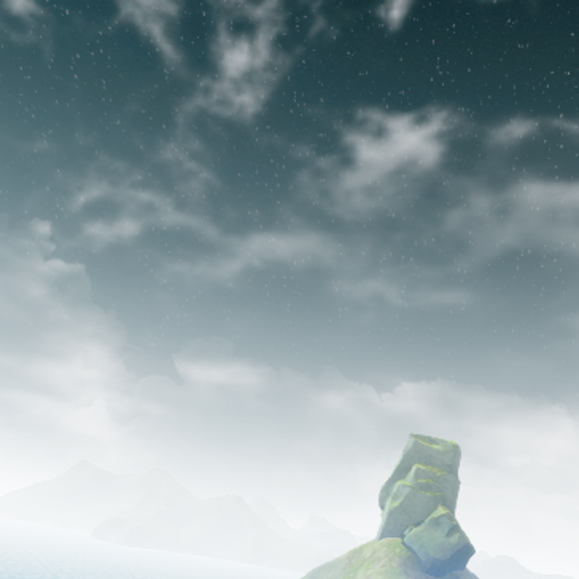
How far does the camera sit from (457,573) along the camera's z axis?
63.6 metres

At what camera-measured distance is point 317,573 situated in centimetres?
6742

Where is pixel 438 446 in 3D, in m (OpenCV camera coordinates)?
(19.07, 21.16, 74.56)

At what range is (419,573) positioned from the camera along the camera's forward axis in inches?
2376

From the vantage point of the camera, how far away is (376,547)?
64853 millimetres

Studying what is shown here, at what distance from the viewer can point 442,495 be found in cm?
6988

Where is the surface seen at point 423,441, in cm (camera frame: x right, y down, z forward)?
(1742, 2083, 7535)

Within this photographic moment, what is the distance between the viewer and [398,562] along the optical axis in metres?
61.2

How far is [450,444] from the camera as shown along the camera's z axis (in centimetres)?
7429

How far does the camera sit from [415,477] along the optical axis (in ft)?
233

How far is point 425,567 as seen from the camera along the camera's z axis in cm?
6142

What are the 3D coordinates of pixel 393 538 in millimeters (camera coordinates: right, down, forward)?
(11699, 30248, 66606)
